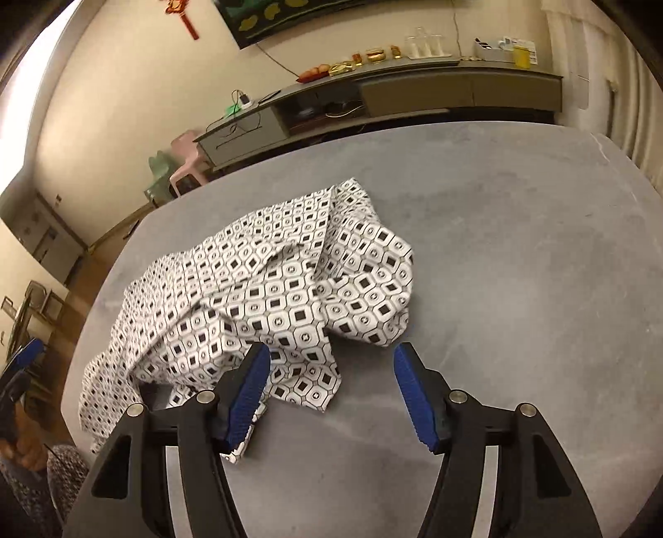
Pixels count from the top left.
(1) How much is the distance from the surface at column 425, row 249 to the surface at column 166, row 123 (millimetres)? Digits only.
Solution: 2373
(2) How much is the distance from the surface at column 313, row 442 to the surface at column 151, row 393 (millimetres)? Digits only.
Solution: 198
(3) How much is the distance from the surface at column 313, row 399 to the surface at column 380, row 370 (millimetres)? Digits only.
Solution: 49
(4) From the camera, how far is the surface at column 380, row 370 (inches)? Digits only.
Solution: 6.3
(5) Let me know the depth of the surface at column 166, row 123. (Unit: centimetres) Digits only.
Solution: 152.5
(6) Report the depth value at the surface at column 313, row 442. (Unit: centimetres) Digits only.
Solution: 14.6
